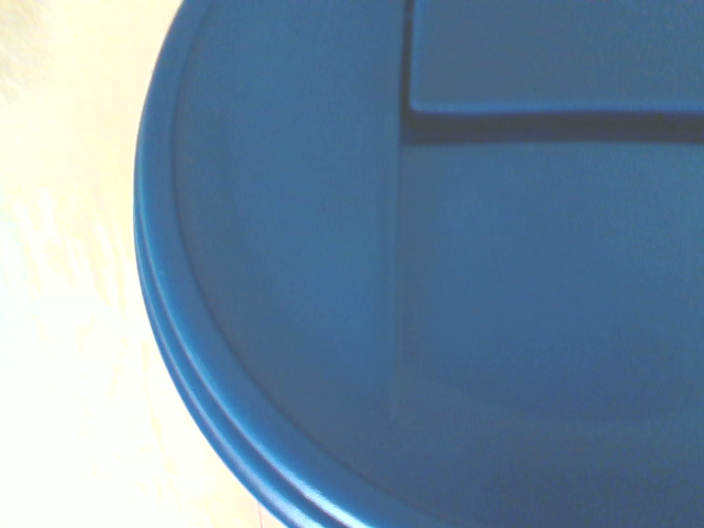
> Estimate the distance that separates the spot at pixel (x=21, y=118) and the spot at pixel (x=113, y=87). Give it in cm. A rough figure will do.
roughly 5 cm
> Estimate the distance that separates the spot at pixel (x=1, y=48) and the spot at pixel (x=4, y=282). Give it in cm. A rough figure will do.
roughly 12 cm
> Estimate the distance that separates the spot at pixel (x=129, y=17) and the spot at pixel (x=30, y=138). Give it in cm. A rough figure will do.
roughly 8 cm
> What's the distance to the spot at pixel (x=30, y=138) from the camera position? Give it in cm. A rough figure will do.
32 cm.
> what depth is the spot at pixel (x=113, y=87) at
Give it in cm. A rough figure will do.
It's roughly 31 cm from the lens.
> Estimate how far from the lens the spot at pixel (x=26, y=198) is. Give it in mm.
I'd estimate 337 mm.
